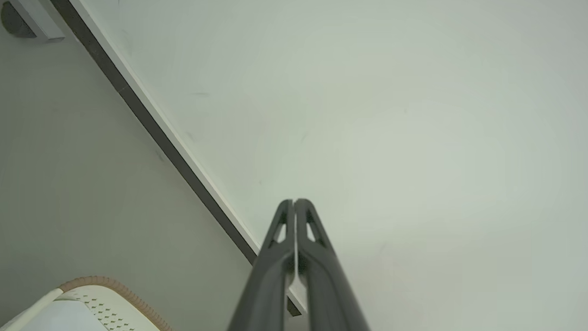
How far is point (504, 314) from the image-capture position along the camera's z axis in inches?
34.76

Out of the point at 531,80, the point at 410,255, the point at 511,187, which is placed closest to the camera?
the point at 531,80

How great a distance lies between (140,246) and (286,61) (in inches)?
20.44

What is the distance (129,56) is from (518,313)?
1436 millimetres

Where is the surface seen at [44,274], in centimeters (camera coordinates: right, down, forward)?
(-39.9, 17.3, 38.6)

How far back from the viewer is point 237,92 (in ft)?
2.100

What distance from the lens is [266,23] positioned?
1.870 ft

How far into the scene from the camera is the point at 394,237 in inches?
30.88

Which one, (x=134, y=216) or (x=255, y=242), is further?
(x=255, y=242)

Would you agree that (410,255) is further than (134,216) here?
Yes

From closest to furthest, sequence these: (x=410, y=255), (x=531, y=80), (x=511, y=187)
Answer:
1. (x=531, y=80)
2. (x=511, y=187)
3. (x=410, y=255)

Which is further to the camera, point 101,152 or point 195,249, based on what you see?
point 195,249

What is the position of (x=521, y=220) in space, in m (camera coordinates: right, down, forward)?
(0.632, 0.152, 0.711)

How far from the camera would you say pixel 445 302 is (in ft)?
2.912

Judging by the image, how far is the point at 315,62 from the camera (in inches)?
23.41

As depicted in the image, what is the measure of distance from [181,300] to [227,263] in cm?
20.6

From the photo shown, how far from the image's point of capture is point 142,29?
0.596 metres

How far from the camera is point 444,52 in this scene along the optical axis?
561mm

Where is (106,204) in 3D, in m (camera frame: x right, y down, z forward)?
(-0.389, 0.079, 0.529)

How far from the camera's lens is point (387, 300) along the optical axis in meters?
0.914

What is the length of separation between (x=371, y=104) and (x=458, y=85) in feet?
0.609

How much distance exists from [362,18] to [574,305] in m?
1.156

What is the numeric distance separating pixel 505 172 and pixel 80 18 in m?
1.069
